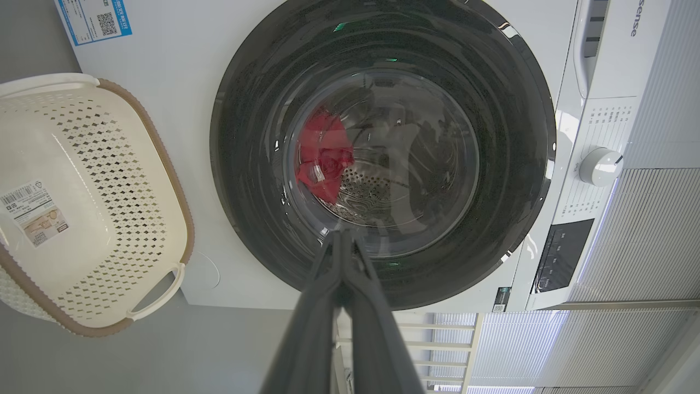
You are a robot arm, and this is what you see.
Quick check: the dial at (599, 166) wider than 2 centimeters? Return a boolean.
True
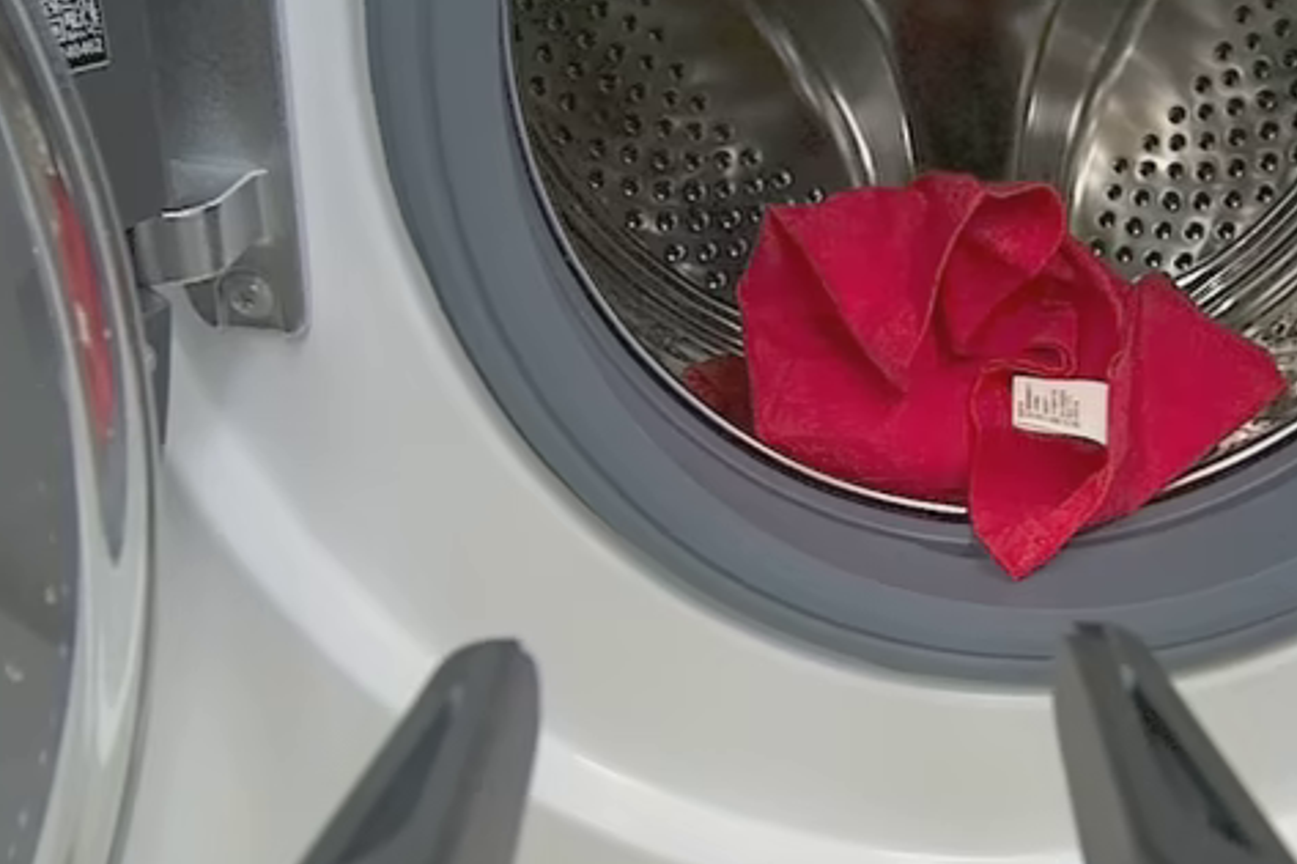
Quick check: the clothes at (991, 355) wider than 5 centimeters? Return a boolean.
True
